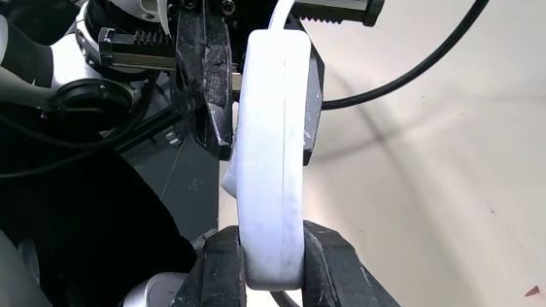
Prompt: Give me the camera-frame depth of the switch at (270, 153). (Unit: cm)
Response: Looks like 8.3 centimeters.

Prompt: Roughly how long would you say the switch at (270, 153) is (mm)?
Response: My estimate is 62 millimeters.

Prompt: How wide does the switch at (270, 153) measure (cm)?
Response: That'd be about 1.5 centimeters.

